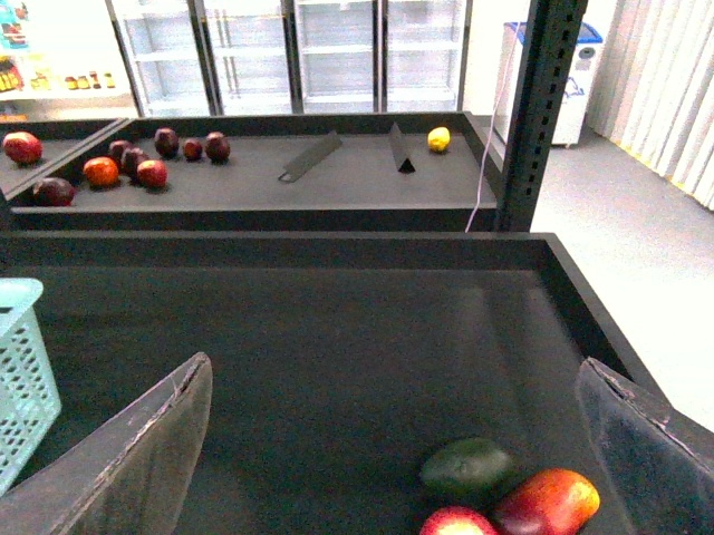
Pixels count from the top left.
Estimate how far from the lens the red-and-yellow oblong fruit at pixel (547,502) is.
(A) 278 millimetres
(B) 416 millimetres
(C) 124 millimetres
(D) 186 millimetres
(B)
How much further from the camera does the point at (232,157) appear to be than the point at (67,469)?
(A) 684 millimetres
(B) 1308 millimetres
(B)
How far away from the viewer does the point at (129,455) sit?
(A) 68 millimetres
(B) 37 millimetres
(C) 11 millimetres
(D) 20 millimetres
(A)
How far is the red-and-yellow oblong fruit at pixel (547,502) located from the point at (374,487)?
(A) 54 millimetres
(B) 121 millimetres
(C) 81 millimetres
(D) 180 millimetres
(D)
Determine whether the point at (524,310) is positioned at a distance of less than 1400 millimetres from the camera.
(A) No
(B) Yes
(B)
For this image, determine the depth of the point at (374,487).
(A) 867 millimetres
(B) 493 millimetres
(B)
